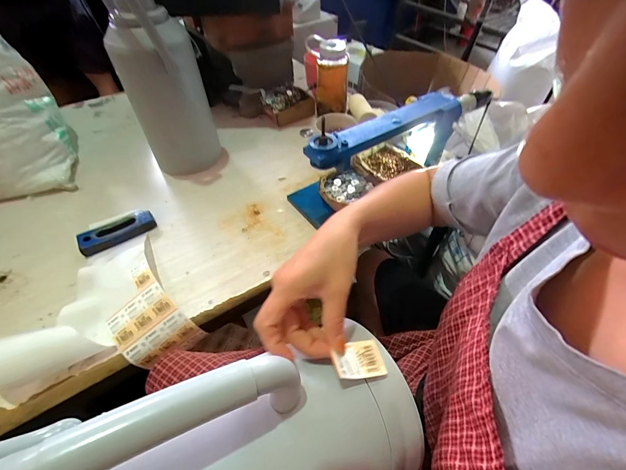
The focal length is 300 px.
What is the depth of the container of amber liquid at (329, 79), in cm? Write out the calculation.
Edge pixels: (319, 36), (319, 115)
Real span ≈ 22.8 cm
Span in the image = 115 - 36 = 79 px
Depth = focal length × real span / span in the image = 300 × 22.8 / 79 = 86.6 cm
